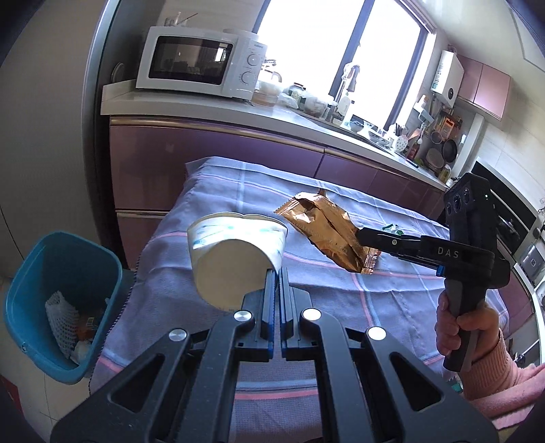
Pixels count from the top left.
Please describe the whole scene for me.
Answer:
This is a kitchen with a counter along the back, a sink under a bright window and various utensils on the right. In the middle is a surface draped with a striped cloth, and a black gripper reaches in from the bottom, with a rounded white object at its tips. A person's hand on the right holds another black gripper device near a shiny crumpled wrapper, and a tub sits on the floor at the left.
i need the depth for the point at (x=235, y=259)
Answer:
115 mm.
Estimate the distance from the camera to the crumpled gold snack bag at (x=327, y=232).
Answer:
Looks like 181 mm.
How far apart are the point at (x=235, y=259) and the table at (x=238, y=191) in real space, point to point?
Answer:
About 229 mm, straight-line.
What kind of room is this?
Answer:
A kitchen
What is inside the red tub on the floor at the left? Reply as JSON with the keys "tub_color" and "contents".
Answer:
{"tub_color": "teal blue, not red", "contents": "a crumpled pale cloth-like item and some other small things"}
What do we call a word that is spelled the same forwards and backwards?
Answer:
A word that reads the same in both directions is called a palindrome.
